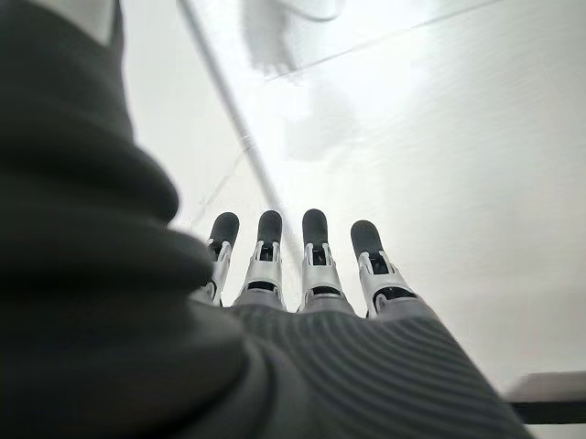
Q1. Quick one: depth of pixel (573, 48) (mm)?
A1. Roughly 442 mm.

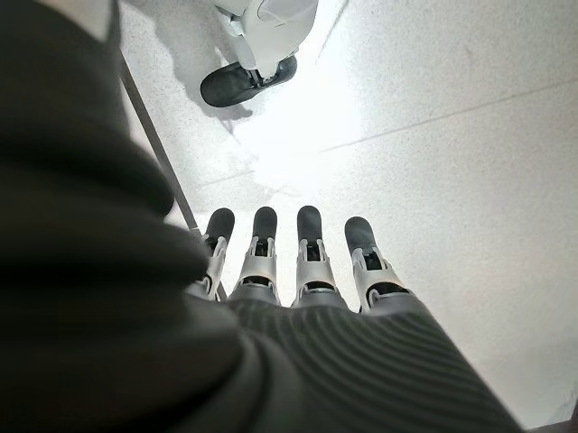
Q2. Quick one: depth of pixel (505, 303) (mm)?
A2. Roughly 656 mm.

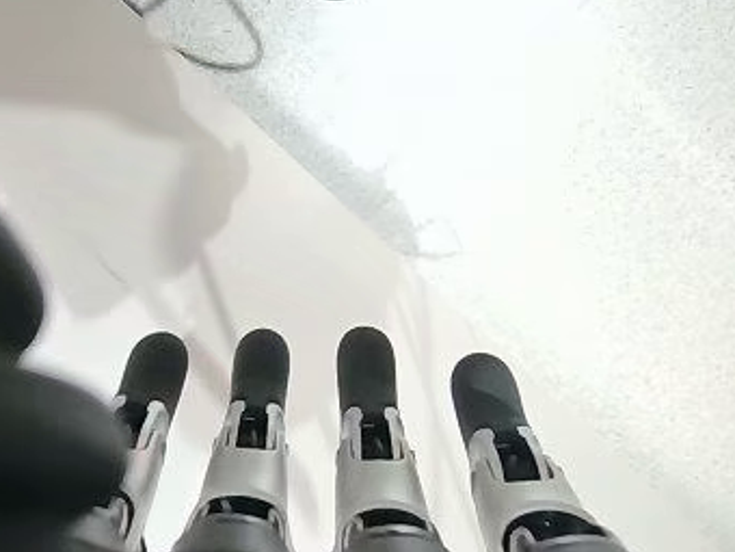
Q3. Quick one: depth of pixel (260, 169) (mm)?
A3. Roughly 453 mm.

